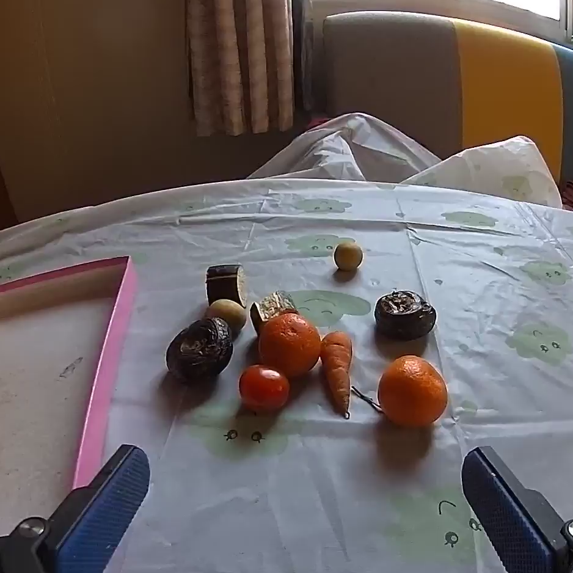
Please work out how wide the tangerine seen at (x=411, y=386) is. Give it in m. ~0.040 metres
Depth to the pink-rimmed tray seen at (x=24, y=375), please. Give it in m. ~0.239 metres
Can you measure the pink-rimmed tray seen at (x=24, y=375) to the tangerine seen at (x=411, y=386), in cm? ~28.4 centimetres
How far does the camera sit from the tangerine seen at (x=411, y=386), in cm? ~19.2 centimetres
